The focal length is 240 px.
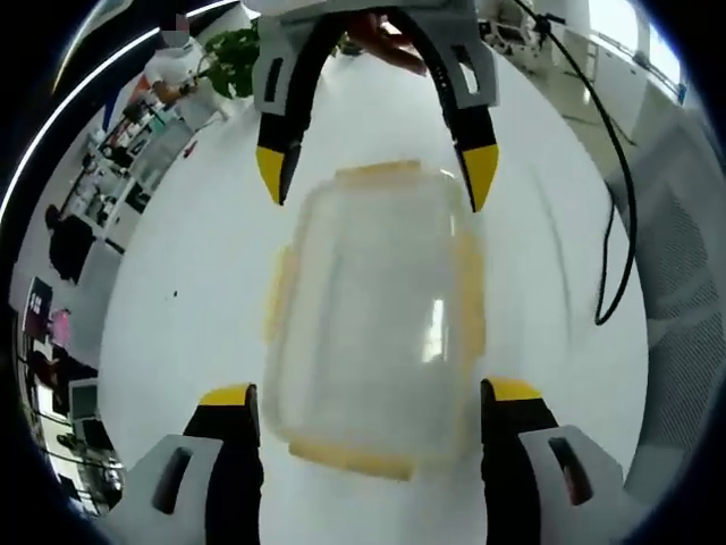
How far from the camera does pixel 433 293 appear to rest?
7.15 inches

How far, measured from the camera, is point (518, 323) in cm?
15.3

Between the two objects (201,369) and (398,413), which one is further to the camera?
(201,369)

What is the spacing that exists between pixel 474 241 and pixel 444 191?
0.062 m

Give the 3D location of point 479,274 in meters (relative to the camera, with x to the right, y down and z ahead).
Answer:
(0.087, 0.000, 0.177)

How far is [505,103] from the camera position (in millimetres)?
256

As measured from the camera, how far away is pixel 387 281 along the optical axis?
19.6 cm

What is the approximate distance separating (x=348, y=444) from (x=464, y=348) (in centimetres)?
11.4

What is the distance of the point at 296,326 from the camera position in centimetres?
20.3

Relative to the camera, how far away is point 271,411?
0.176 meters

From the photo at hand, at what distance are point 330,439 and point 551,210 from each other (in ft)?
0.924

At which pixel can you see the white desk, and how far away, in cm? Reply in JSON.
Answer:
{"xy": [182, 295], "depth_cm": 27.4}

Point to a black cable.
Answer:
(613, 193)

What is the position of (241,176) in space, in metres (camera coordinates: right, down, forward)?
(-0.219, -0.166, 0.346)

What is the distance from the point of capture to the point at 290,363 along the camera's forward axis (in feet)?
0.623

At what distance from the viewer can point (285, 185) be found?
15.0 centimetres

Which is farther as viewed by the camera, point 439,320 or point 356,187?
point 356,187

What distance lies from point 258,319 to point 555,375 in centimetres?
26.6

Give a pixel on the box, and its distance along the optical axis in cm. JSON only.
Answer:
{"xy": [374, 324], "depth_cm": 18.5}

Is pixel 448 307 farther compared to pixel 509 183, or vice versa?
pixel 509 183
